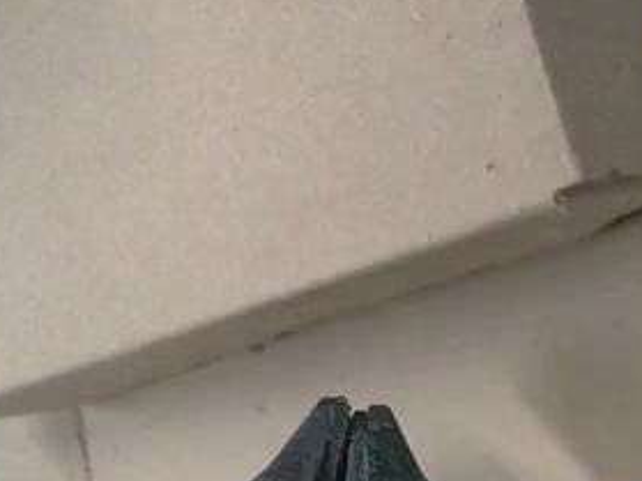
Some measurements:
**Question:** Which is nearer to us in this shot, the surface at <286, 5> or the surface at <470, 309>?
**Answer:** The surface at <286, 5> is nearer the lens.

**Question:** Measured from the camera, is the surface at <615, 424> farther than the surface at <224, 385>? Write 1 for yes and 0 for no.
**Answer:** 0

**Question:** which one closer to camera, the surface at <569, 371> or the surface at <505, 159>?
**Answer:** It's the surface at <505, 159>.

**Question:** Give me the range from the camera to the surface at <562, 463>. Measure in millimetres.
**Answer:** Somewhere near 169 mm.

**Question:** Straight-line distance, the surface at <470, 309> to the surface at <505, 159>? Measure in millimetres.
**Answer:** Roughly 71 mm.

**Question:** How far apart, point to point, are the surface at <286, 5> and the surface at <224, 385>? Measure in millimetres.
**Answer:** It's about 116 mm.

